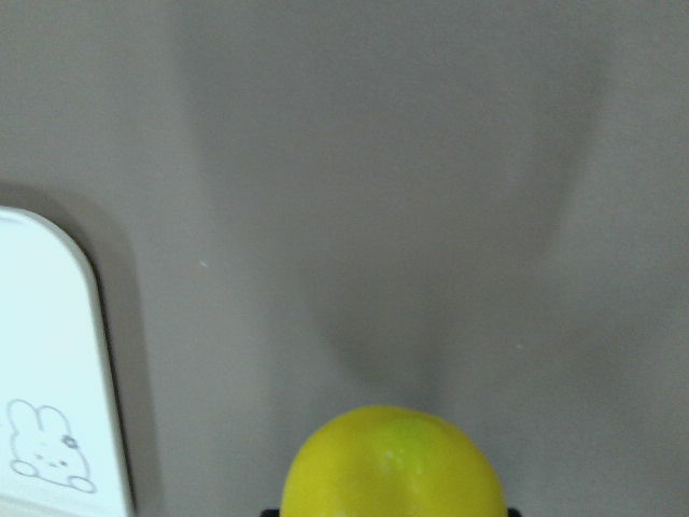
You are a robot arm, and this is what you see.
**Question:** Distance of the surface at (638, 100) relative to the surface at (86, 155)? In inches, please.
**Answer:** Around 8.5 in

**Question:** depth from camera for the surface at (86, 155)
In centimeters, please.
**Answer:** Around 21.7 cm

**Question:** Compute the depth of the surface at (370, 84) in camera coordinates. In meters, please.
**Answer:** Around 0.179 m

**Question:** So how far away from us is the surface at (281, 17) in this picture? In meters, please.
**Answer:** Around 0.177 m

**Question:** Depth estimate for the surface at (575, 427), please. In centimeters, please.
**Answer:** Around 21.4 cm

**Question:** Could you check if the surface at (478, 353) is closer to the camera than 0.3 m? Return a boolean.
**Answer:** True

